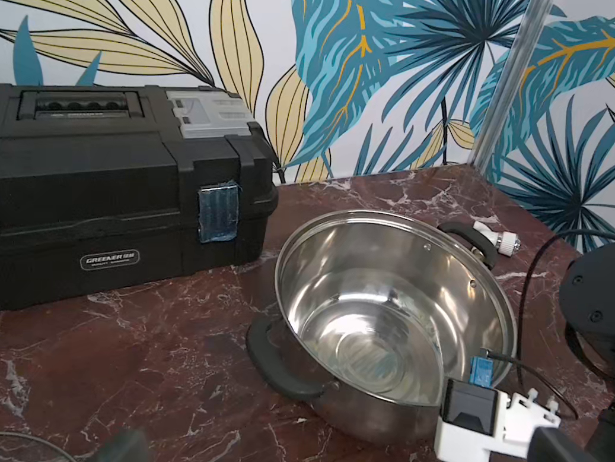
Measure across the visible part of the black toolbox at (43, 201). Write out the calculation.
True size ~ 23.4 cm
Opposite edges: (20, 87), (63, 297)
Size in the image = sqrt((63 - 20)**2 + (297 - 87)**2) = 214 px
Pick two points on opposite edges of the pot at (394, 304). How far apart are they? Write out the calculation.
True size ~ 26.1 cm
Opposite edges: (346, 432), (428, 224)
Size in the image = sqrt((428 - 346)**2 + (432 - 224)**2) = 224 px
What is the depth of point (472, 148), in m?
1.024
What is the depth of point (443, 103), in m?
0.894
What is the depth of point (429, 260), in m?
0.529
